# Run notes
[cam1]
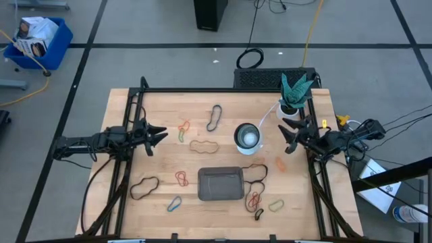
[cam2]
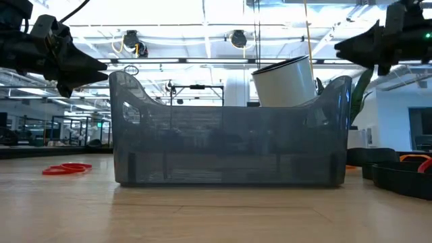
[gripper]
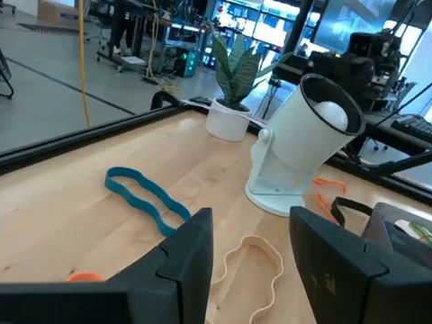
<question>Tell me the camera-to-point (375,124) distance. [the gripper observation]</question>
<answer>1.090 meters</answer>
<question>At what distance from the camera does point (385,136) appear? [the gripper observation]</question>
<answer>1.090 meters</answer>
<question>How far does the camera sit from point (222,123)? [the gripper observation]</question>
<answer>0.656 meters</answer>
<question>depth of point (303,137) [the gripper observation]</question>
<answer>0.379 meters</answer>
